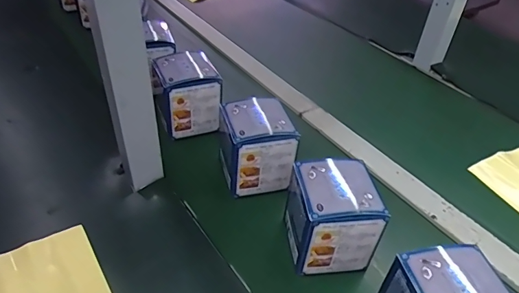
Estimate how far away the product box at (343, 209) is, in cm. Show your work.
Endpoints: (335, 158), (335, 272)
Actual span ≈ 12.3 cm
Apparent span = 272 - 158 = 114 px
Focal length ≈ 400 px
Depth = focal length × actual span / apparent span = 400 × 12.3 / 114 = 43.2 cm
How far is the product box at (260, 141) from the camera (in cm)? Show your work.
Endpoints: (256, 97), (256, 194)
Actual span ≈ 12.3 cm
Apparent span = 194 - 97 = 97 px
Depth = focal length × actual span / apparent span = 400 × 12.3 / 97 = 50.7 cm
